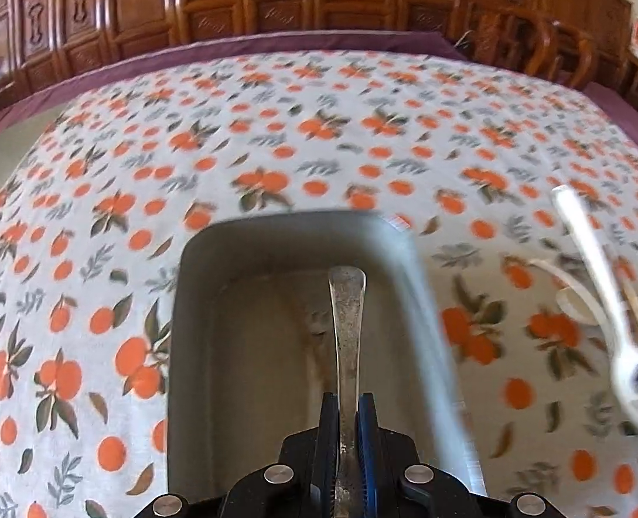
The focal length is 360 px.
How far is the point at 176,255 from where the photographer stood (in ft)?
0.826

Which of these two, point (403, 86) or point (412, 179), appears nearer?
point (412, 179)

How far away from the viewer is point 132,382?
0.622 ft

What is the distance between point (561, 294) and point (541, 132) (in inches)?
11.44

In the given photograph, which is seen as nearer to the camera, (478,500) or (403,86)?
(478,500)

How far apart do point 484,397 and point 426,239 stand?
0.123 metres

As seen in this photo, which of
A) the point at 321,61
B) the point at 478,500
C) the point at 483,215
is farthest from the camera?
the point at 321,61

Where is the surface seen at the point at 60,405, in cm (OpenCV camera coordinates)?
(-17.3, 8.6, 17.7)

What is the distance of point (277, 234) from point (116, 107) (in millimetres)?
420

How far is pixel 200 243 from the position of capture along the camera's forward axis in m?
0.190

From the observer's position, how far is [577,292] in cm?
21.2

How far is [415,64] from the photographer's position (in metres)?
0.512

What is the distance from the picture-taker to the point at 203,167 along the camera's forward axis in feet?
1.048

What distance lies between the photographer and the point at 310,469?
7.9 cm

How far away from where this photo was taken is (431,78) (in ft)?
1.556

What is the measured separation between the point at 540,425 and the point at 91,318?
0.306 meters

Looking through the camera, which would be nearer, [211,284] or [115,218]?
[211,284]

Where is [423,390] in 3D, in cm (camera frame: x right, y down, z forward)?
(5.5, 6.9, 17.6)

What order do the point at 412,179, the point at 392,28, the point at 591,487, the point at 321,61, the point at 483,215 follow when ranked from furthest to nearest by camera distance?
the point at 392,28, the point at 321,61, the point at 412,179, the point at 483,215, the point at 591,487

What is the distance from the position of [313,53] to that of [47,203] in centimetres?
44.8

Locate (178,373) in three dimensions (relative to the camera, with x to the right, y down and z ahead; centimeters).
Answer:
(-6.4, 4.9, 14.8)

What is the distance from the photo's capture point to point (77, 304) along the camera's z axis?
0.226m
